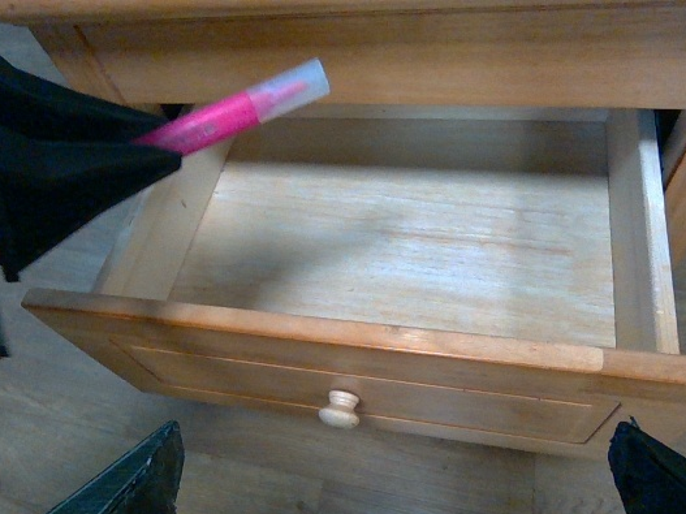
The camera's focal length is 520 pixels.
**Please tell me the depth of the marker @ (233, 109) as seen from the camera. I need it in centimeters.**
around 22.8 cm

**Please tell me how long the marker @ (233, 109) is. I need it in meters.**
around 0.081 m

